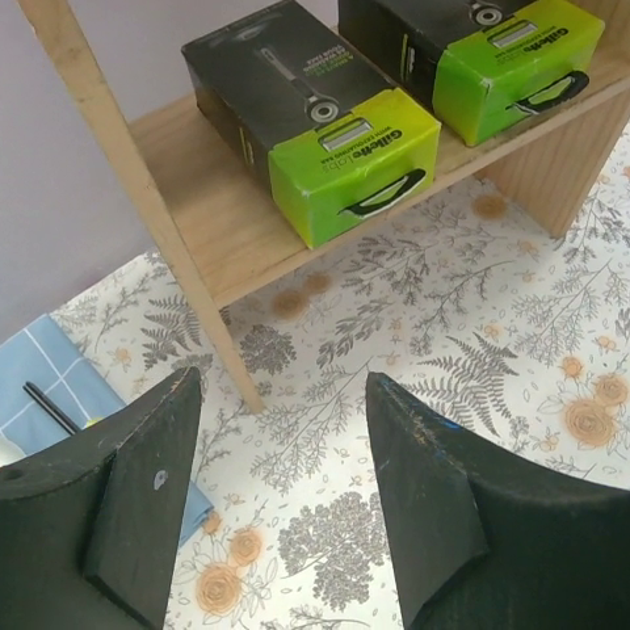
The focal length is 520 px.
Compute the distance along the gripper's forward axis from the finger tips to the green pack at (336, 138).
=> 20.6 cm
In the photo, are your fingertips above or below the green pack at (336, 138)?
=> below
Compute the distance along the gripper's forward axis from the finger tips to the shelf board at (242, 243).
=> 18.2 cm
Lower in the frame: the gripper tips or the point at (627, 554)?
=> the point at (627, 554)
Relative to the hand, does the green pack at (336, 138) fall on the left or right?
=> right
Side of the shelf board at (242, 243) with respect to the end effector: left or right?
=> left
